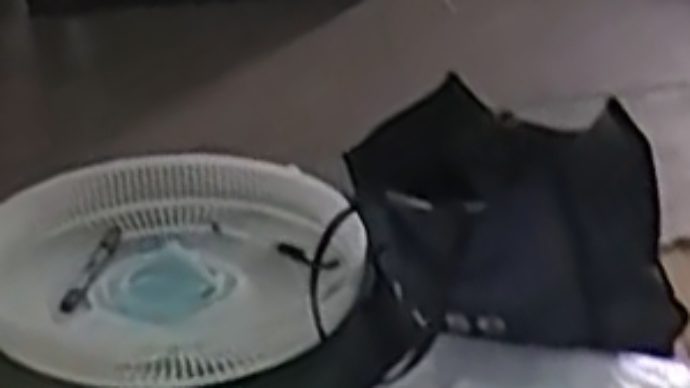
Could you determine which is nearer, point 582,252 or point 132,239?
point 582,252

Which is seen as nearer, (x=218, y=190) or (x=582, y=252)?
(x=582, y=252)

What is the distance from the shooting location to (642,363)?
1.074 meters

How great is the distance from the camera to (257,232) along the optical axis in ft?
4.676

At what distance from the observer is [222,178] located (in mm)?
1476

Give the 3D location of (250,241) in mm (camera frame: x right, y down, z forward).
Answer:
(-92, 46, 1413)

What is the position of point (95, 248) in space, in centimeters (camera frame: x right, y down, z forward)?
(-23.7, 5.2, 140.4)

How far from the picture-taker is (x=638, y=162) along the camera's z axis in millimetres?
1187

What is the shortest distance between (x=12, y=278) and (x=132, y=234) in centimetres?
14.9

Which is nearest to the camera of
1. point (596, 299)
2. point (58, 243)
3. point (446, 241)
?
point (446, 241)

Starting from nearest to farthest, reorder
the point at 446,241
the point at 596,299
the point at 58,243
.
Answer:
the point at 446,241 < the point at 596,299 < the point at 58,243

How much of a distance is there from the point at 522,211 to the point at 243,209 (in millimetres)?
415

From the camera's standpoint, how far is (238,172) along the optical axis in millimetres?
1478

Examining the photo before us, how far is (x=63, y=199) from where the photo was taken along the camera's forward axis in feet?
4.701

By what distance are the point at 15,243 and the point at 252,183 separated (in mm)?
247

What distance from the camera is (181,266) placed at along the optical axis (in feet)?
4.512

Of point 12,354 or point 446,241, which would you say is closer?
point 446,241

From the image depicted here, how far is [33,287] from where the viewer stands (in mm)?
1327

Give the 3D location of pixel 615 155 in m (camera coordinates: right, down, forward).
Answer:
(0.224, -0.032, 1.172)

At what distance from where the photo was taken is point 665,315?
125.1cm

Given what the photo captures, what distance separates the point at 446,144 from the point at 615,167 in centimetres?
14.4

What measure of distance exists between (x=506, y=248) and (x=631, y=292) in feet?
0.524

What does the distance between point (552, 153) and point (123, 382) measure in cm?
42.4
